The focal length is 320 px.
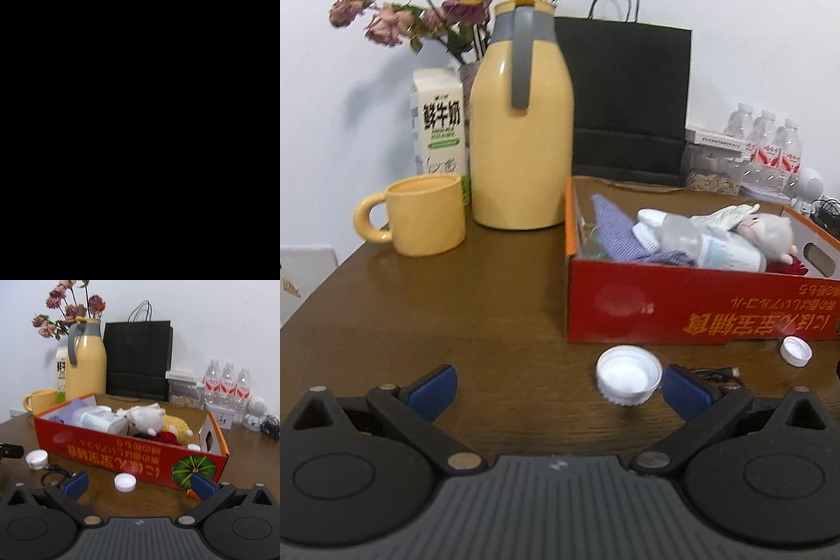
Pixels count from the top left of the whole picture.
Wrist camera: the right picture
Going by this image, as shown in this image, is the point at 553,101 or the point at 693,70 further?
the point at 693,70

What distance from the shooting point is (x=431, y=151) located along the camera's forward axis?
43.1 centimetres

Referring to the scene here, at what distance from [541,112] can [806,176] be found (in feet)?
1.962

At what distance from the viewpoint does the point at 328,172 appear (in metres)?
0.605

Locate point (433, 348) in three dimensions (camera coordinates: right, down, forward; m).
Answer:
(-0.094, 0.050, 0.221)

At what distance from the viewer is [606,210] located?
273 millimetres

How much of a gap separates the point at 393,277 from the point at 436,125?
0.255 meters

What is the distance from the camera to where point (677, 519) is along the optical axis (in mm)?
40

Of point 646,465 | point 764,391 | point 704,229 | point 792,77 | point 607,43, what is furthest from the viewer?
point 792,77

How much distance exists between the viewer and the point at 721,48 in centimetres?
46.2

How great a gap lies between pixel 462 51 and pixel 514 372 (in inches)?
19.26

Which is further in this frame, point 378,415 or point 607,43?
point 607,43

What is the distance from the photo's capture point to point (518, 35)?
0.259 meters

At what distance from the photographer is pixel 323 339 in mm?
218

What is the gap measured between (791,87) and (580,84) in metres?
0.496

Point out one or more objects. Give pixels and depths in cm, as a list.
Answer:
- small white cap (795,351): 20.8 cm
- red cardboard box (713,319): 21.4 cm
- purple cloth (618,237): 25.5 cm
- white plastic bottle (713,245): 22.0 cm
- large white cap (629,382): 18.4 cm
- yellow thermos (521,125): 34.1 cm

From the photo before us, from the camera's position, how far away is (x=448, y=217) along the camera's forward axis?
343mm

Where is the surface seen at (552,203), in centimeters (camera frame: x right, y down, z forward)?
(-1.1, -9.8, 40.3)
